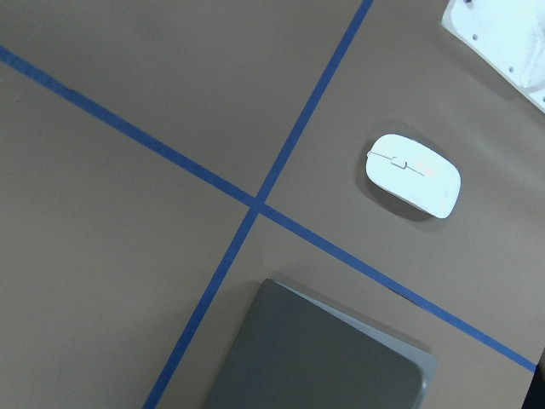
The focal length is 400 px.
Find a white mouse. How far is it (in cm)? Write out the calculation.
Pixel: (405, 168)
Edge pixels: (400, 197), (428, 148)
Span in the image = √((428 - 400)² + (197 - 148)²) = 56 px
Physical span ≈ 5.8 cm
Distance from the camera = focal length · physical span / span in the image = 400 · 5.8 / 56 = 41.4 cm
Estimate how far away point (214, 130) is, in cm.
35.1
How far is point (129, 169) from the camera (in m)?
0.328
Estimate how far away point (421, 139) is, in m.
0.418
